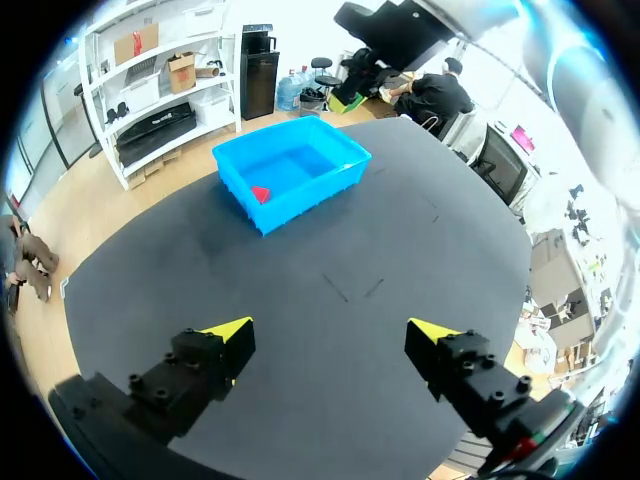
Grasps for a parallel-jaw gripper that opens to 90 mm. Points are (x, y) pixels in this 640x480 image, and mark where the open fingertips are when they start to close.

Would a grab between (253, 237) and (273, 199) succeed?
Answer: Yes

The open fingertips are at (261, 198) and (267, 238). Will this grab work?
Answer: No

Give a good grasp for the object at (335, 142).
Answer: [[232, 207], [255, 193]]

